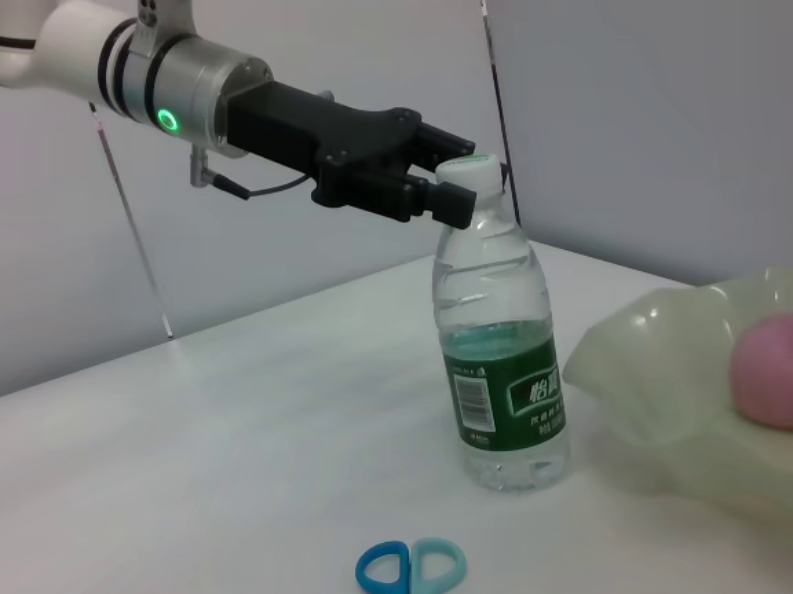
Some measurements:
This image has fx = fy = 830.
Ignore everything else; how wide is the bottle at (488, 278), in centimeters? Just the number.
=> 5.8
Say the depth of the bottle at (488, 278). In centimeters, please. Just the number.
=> 41.4
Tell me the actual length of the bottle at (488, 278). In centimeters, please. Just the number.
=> 17.9
